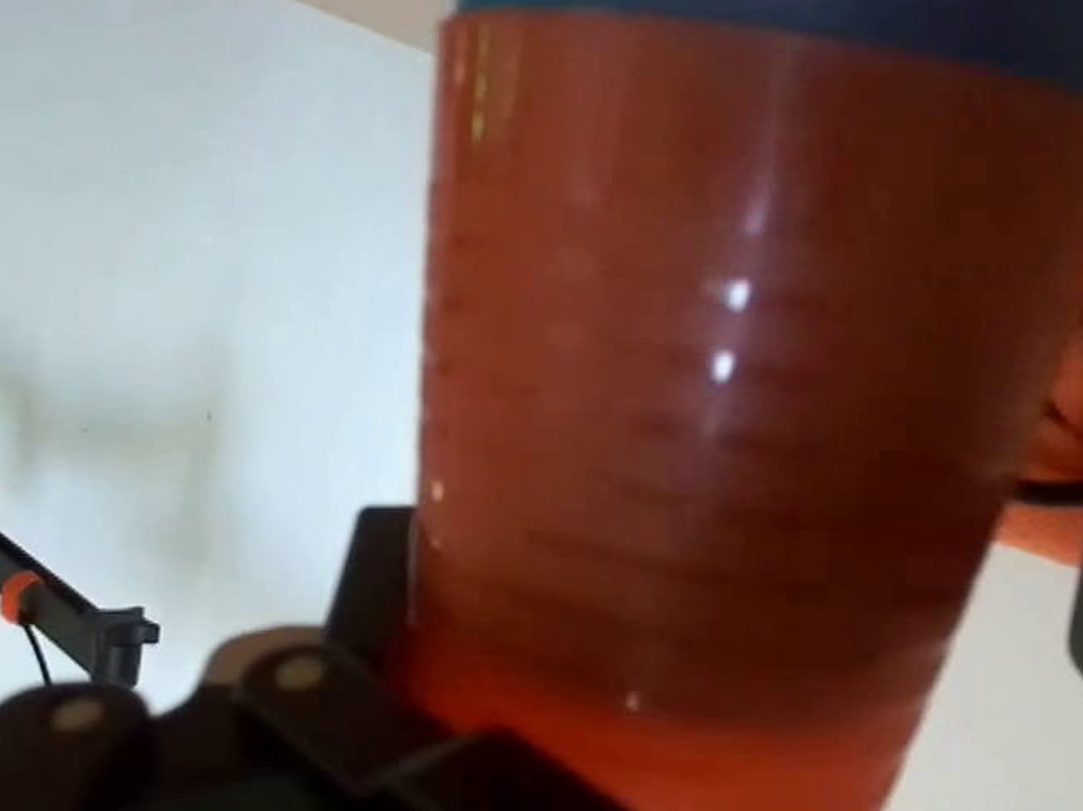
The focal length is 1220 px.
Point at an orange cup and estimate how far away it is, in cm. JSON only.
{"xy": [768, 224], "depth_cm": 10.4}
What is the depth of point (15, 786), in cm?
9.7
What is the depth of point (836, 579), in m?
0.117
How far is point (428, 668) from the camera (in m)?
0.135
